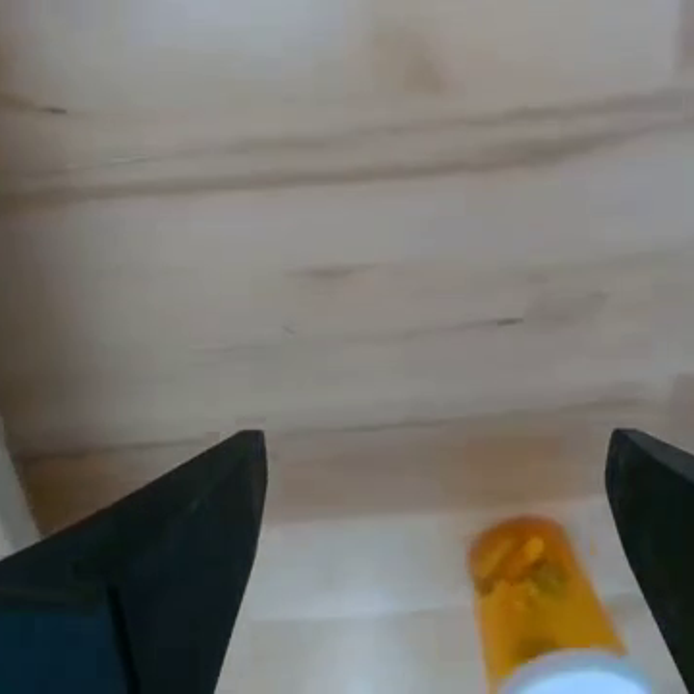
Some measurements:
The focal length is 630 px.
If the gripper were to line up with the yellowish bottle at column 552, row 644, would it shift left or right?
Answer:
right
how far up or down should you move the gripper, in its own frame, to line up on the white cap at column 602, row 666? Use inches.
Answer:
down: 3.1 inches
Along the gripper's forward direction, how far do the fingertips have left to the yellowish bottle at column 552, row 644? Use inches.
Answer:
1.5 inches
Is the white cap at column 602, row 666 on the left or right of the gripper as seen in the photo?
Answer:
right
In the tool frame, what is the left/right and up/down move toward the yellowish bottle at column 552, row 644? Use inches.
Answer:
right: 1.4 inches, then down: 3.2 inches
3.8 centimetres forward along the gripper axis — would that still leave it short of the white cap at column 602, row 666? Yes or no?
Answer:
no
